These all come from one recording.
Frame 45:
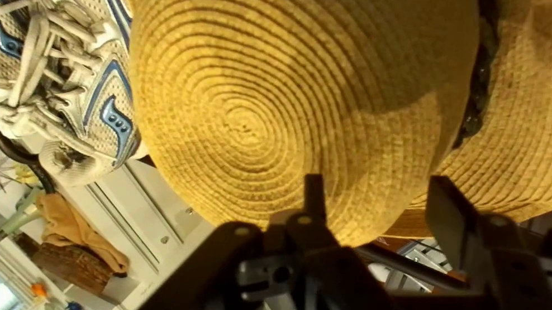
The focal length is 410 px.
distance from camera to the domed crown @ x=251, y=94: 16.7 cm
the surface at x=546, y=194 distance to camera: 21.7 cm
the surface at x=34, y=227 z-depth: 207.5 cm
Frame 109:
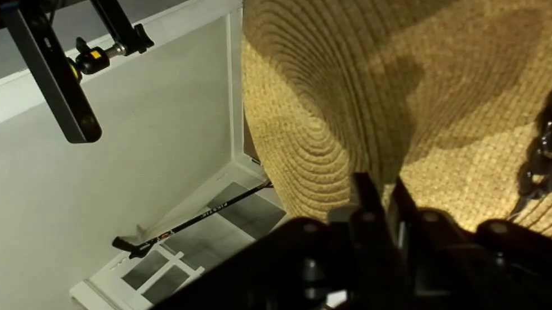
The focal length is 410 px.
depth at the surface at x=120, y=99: 154.4 cm
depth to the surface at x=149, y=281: 188.7 cm
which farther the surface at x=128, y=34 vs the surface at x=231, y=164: The surface at x=231, y=164
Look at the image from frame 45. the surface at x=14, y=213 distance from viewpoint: 197.3 cm
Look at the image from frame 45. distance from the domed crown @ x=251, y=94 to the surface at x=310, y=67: 2.8 cm
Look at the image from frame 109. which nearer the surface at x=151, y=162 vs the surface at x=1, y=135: The surface at x=1, y=135
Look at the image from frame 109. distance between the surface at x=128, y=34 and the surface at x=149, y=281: 156.1 cm
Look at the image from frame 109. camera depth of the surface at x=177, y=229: 208.0 cm
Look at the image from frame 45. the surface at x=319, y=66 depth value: 15.2 cm
